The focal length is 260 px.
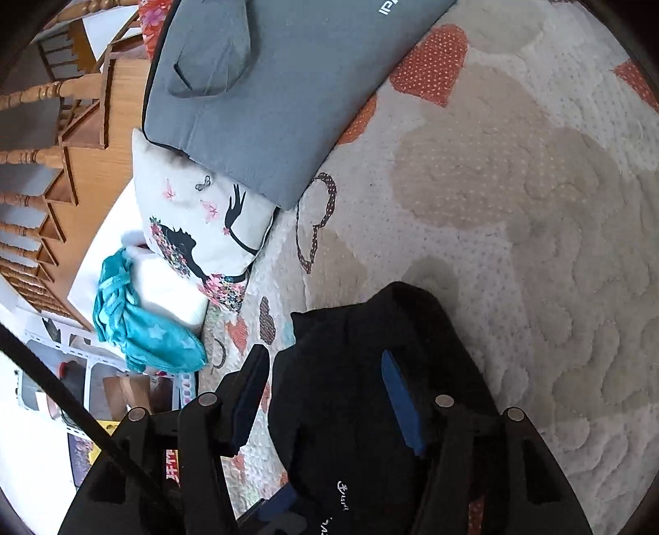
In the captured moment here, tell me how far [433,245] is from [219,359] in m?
0.641

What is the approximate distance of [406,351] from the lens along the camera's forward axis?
0.118m

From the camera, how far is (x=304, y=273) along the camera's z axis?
290mm

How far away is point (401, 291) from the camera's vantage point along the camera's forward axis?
135 mm

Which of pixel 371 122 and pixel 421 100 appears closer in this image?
pixel 421 100

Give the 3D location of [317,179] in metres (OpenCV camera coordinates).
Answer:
(-0.013, -0.103, 0.287)

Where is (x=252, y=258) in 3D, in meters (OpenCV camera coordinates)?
(-0.138, -0.017, 0.445)

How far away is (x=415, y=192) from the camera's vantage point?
0.492ft

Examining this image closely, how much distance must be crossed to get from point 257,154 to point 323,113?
0.103 m

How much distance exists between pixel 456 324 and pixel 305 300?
0.192 metres

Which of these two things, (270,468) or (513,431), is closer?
(513,431)

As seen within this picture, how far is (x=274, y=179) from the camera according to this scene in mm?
311

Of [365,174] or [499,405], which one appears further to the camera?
[365,174]

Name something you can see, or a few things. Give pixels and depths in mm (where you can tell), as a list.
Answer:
- teal cloth [135,321]: 594 mm
- pants [370,412]

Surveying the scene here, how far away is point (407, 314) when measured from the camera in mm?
125

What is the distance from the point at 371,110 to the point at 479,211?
0.157 m

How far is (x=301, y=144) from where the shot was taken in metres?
0.265

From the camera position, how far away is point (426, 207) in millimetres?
141
